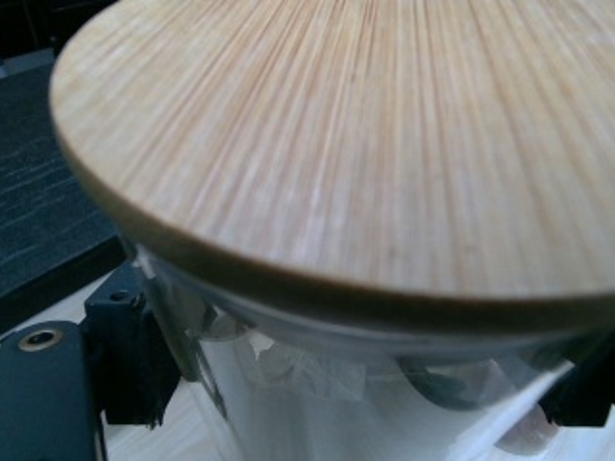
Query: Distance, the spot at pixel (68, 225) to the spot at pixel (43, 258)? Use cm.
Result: 1.6
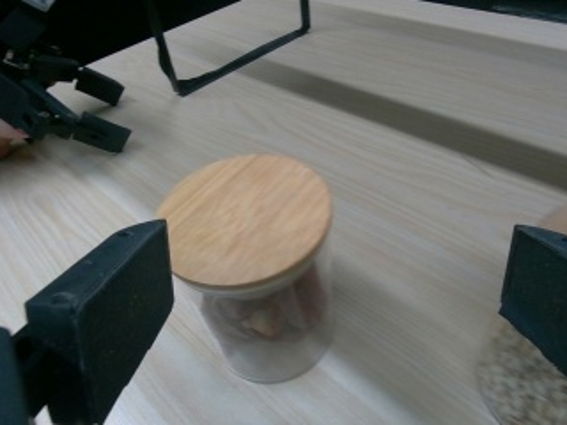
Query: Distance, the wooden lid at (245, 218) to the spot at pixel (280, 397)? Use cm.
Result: 9.3
